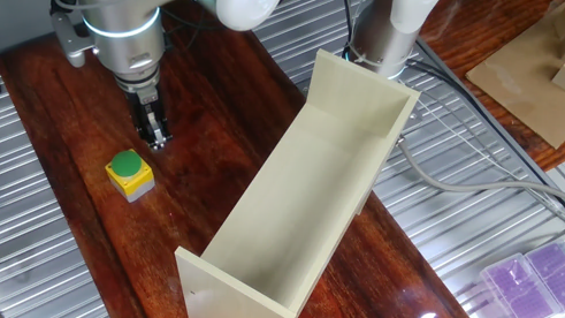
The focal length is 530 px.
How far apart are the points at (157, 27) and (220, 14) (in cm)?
12.5
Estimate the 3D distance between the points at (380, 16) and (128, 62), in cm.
48.6
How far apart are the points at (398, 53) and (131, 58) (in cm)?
54.8
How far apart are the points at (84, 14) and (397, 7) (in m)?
0.526
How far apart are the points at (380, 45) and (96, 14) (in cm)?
56.4
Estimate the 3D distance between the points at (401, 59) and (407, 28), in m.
0.087
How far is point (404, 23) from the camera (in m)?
0.938
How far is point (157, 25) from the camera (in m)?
0.715
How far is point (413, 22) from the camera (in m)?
0.945
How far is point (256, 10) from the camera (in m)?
0.633
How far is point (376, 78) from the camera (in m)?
1.071
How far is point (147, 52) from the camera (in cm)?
72.0
